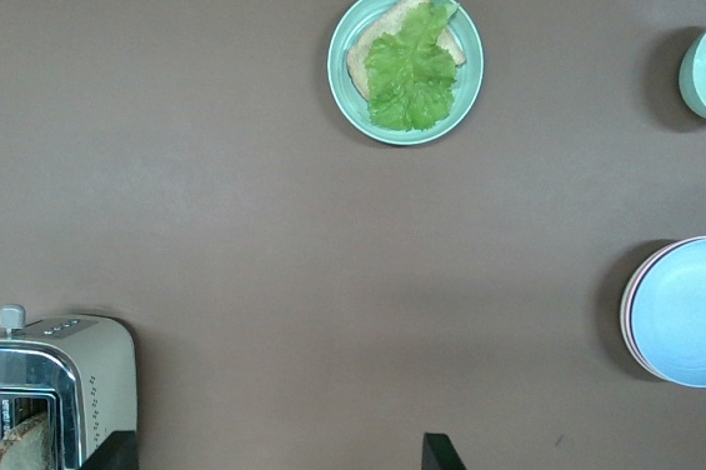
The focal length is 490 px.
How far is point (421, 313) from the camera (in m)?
0.67
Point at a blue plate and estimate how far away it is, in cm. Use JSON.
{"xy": [679, 313], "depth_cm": 65.9}
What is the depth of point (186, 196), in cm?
65.8
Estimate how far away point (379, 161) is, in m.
0.65
